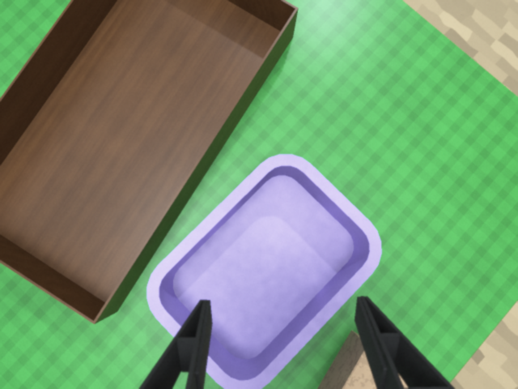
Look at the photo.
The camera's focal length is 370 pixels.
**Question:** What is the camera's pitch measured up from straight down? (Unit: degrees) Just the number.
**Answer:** 6

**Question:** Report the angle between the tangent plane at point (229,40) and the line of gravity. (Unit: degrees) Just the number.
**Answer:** 90

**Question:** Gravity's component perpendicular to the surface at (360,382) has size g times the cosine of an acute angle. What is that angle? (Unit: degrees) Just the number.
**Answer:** 0

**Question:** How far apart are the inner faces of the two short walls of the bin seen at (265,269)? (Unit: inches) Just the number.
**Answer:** 5.5

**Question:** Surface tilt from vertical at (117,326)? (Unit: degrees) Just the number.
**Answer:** 90

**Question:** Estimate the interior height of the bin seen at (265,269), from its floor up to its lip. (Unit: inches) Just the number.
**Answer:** 1.8

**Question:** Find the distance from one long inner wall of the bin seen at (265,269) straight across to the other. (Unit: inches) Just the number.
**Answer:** 3.8

